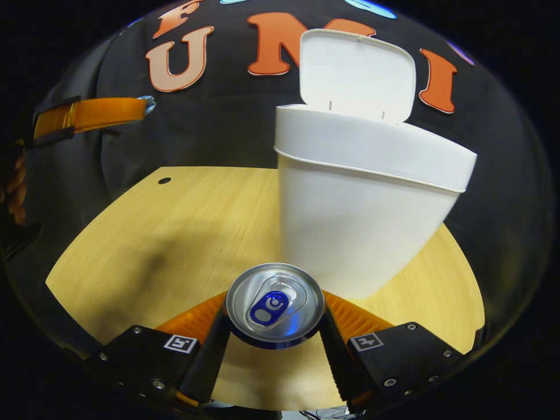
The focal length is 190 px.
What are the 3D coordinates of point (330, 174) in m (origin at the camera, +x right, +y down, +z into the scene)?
(0.039, -0.031, 0.138)

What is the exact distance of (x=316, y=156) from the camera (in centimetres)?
13.2

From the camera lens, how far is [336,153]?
125 mm

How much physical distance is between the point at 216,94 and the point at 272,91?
17.5 cm

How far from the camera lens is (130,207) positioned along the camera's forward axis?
1.472 ft

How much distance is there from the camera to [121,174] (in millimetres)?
572

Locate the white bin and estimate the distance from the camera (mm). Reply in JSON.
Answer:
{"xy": [363, 210], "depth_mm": 151}

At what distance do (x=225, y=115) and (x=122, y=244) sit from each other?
0.52 metres

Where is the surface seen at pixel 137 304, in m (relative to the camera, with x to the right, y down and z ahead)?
(-0.245, 0.186, 0.213)

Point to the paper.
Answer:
(149, 104)

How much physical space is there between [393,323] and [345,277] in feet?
0.48

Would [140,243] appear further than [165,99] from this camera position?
No

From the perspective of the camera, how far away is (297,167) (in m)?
0.15

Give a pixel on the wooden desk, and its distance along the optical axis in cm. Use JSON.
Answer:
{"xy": [176, 233], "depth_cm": 37.7}

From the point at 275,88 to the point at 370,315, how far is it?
57.3cm

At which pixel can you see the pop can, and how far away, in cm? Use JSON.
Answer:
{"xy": [275, 303], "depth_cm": 10.8}

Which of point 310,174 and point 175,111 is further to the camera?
point 175,111

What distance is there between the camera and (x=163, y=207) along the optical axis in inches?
18.08

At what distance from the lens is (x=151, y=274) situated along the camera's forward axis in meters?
0.28

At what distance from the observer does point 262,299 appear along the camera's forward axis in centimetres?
10.9

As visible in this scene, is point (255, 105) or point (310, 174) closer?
point (310, 174)
